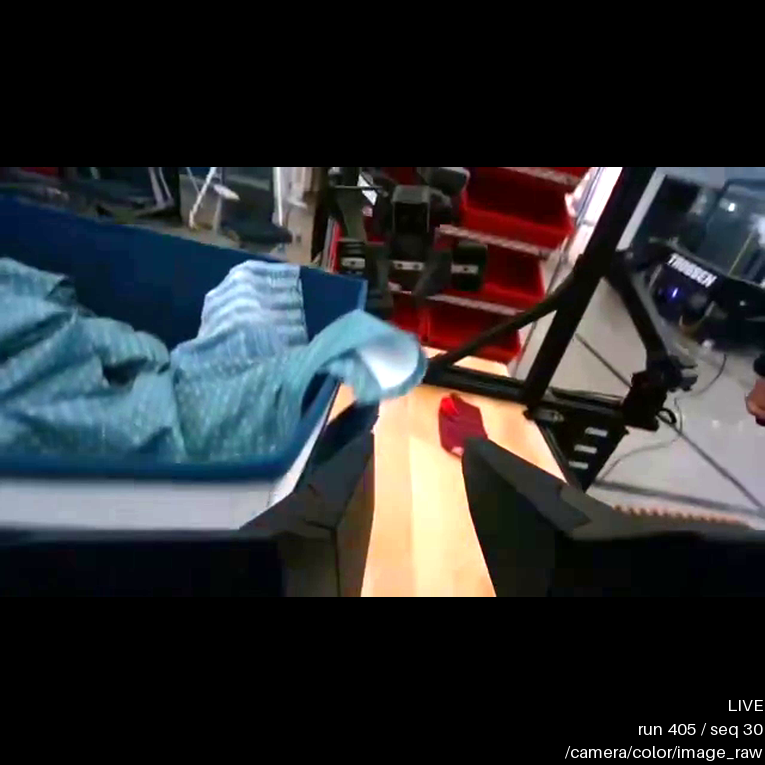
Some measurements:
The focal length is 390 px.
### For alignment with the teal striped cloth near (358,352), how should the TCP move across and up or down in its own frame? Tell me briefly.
Adjust 2.4 centimetres to the left and 0.4 centimetres up.

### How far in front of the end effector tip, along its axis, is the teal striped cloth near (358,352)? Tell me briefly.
About 9.5 centimetres, forward only.

